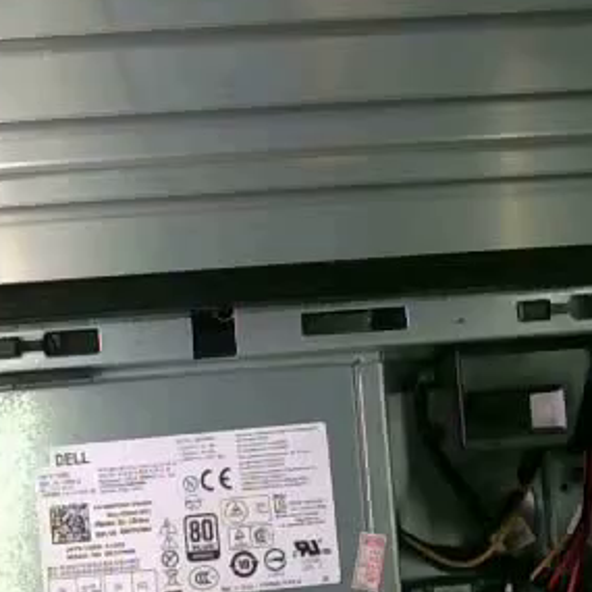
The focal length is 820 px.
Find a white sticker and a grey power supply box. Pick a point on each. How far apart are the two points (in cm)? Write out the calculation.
White sticker: at (208, 514), depth ≈ 21.6 cm
Grey power supply box: at (163, 520), depth ≈ 21.5 cm
Gap across the image ≈ 1.2 cm
Depth gap = 21.6 - 21.5 = 0.1 cm
Distance = √(gap across the image² + depth gap²) = √(1.2² + 0.1²) = 1.2 cm
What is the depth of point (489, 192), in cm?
38.3
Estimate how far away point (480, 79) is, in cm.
38.5
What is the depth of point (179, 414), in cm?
21.6
